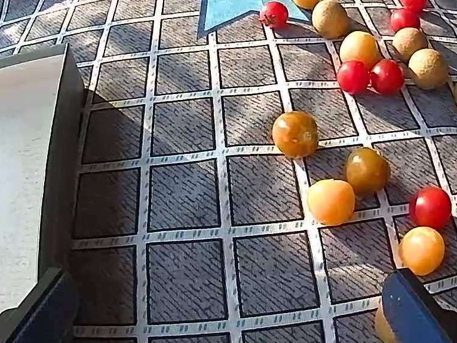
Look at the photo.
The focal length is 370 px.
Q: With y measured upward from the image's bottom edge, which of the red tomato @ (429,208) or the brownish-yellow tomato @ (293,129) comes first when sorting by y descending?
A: the brownish-yellow tomato
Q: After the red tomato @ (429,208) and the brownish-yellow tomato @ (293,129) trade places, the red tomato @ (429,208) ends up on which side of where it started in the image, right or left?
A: left
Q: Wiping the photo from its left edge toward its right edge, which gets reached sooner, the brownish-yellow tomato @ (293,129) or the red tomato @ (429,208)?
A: the brownish-yellow tomato
